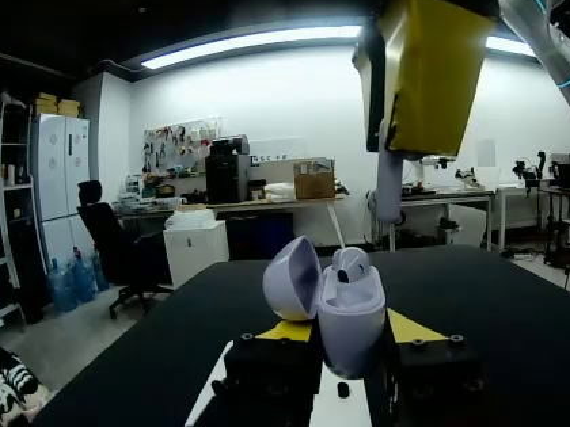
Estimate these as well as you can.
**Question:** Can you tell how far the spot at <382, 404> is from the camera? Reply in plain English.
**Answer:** From where the picture was taken, the spot at <382, 404> is about 0.20 m away.

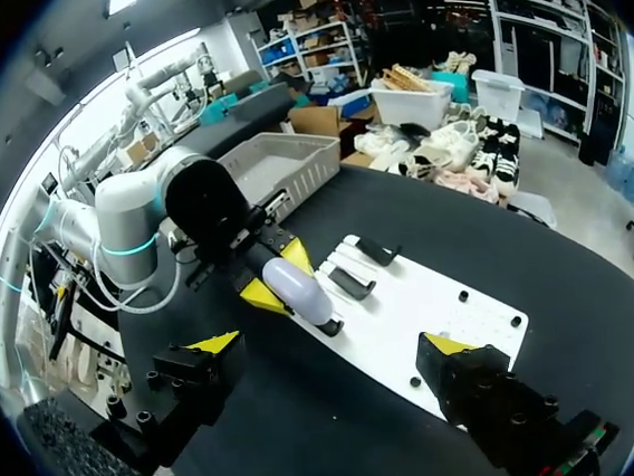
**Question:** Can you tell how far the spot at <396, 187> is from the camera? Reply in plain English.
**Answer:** From where the picture was taken, the spot at <396, 187> is about 0.44 m away.

